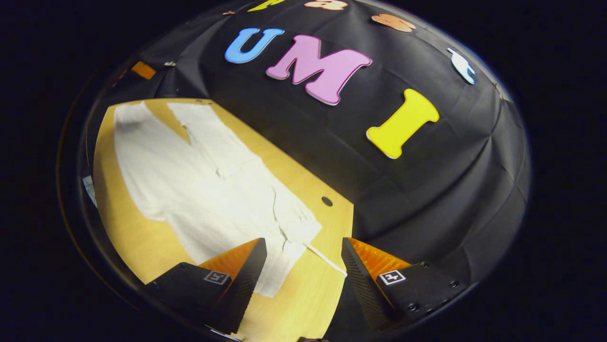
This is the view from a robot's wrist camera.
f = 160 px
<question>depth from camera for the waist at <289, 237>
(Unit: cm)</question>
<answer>~32.4 cm</answer>
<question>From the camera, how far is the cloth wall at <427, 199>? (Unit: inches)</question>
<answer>~19.8 in</answer>
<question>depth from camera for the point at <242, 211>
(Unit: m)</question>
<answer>~0.319 m</answer>
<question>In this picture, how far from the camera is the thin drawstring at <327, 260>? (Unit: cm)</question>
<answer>~30.9 cm</answer>
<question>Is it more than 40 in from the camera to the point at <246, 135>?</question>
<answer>no</answer>
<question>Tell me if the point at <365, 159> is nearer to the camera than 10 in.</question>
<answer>no</answer>
